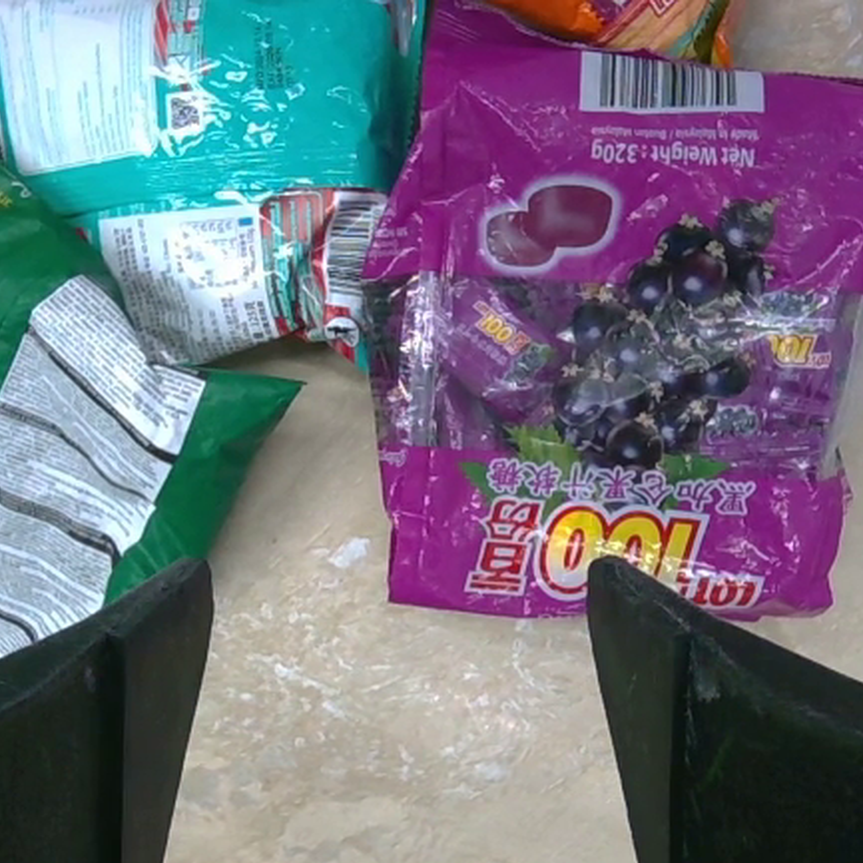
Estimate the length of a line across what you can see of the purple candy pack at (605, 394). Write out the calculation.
Physical size ≈ 15.3 cm
Edges: (564, 614), (668, 62)
Size in pixels = sqrt((668 - 564)^2 + (614 - 62)^2) = 562 px
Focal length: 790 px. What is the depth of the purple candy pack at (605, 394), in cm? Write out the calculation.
Distance = focal length * physical size / size in pixels = 790 * 15.3 / 562 = 21.5 cm
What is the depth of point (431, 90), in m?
0.21
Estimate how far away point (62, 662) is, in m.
0.09
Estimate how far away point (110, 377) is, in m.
0.23
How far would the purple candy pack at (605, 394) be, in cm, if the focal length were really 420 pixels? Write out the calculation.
Distance = focal length * physical size / size in pixels = 420 * 15.3 / 562 = 11.4 cm
